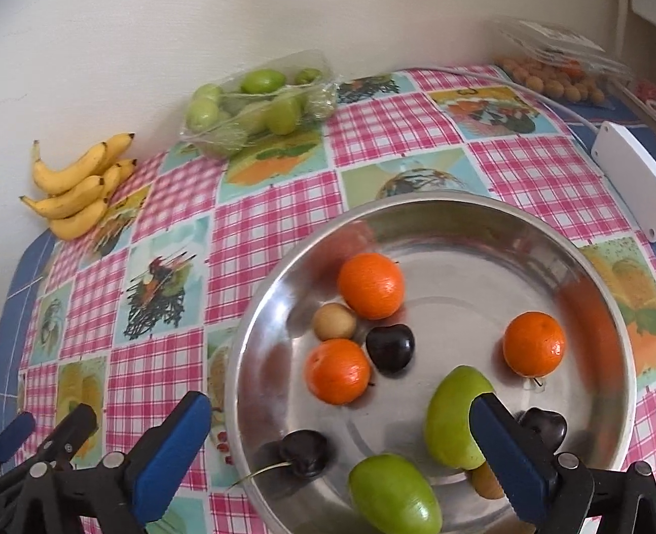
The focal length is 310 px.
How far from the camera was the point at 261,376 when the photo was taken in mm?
173

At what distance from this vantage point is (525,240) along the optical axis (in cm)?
16.9

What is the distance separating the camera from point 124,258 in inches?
12.03

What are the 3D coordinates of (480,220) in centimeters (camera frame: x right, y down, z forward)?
(9.8, -3.2, 18.4)

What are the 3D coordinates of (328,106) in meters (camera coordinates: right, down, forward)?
(-0.001, -0.174, 0.306)

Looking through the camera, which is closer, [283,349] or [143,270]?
[283,349]

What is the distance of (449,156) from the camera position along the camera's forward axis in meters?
0.250

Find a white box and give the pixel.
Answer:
(636, 183)

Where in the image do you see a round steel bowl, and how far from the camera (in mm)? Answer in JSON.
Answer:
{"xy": [601, 310], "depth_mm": 127}

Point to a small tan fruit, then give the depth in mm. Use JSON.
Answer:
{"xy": [333, 322], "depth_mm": 178}

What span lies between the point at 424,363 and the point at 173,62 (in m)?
0.469

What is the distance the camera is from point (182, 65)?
33.5cm

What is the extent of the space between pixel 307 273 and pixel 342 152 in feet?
0.475

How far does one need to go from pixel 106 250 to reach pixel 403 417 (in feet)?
1.266

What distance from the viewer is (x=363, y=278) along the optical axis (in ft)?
0.562

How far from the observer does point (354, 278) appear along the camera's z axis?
0.570 ft

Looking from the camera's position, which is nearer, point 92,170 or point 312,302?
point 312,302

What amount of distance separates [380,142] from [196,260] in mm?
202

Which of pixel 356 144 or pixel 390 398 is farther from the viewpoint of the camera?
pixel 356 144

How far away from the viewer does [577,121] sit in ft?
0.806
